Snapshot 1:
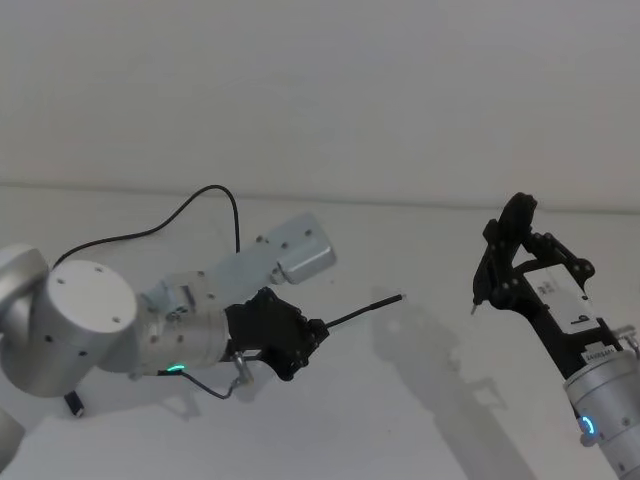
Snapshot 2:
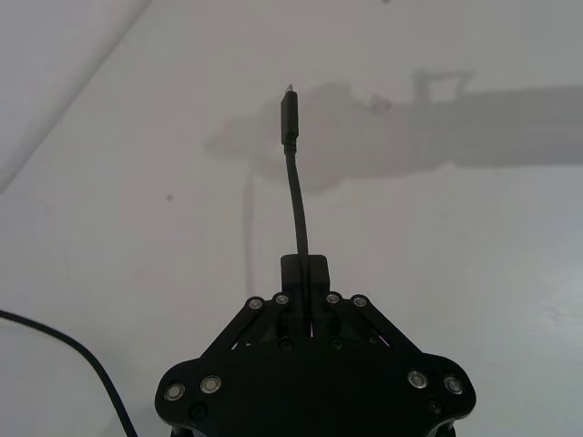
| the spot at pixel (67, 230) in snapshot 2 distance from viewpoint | 0.28 m |
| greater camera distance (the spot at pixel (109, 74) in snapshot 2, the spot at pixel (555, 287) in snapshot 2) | the spot at pixel (109, 74) in snapshot 2 |
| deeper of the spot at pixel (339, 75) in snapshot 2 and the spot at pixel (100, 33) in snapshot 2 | the spot at pixel (100, 33) in snapshot 2 |
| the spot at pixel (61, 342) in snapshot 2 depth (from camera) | 0.24 m |
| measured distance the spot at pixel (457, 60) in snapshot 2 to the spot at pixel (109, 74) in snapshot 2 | 0.33 m |
